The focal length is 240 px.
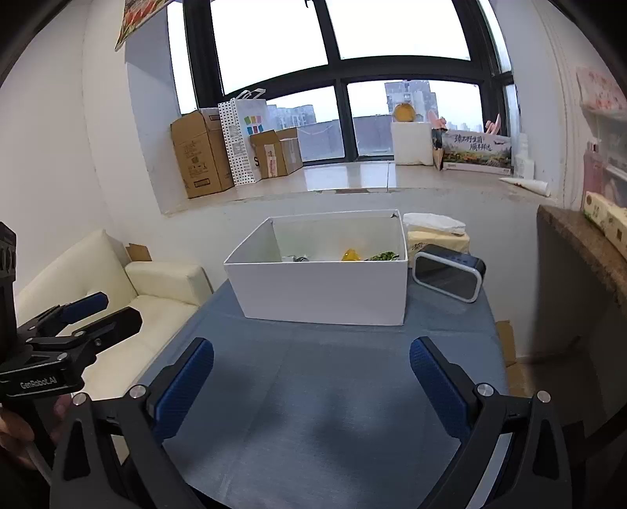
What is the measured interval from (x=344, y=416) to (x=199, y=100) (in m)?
1.52

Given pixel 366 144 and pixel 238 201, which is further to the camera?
pixel 366 144

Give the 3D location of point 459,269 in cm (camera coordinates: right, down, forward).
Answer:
(25.1, -0.2, 34.7)

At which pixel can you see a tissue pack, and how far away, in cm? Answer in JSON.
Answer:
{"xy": [435, 235], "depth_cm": 42.4}

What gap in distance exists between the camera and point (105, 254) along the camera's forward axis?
0.94 m

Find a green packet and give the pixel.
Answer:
(382, 257)

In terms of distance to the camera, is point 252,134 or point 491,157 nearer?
point 491,157

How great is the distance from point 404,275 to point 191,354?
0.28 metres

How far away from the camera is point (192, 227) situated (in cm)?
86.3

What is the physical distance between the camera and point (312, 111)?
1.00 m

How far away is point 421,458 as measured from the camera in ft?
0.59

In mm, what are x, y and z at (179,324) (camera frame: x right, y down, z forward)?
(-527, 220, 865)

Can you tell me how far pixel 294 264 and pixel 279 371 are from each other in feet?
0.51

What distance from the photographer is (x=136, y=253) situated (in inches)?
44.36

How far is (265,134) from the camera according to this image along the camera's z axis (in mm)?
881

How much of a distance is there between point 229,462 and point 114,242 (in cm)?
144.5

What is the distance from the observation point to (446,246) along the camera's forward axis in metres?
0.42

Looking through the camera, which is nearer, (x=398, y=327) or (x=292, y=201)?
(x=398, y=327)

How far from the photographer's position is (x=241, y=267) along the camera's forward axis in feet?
1.20
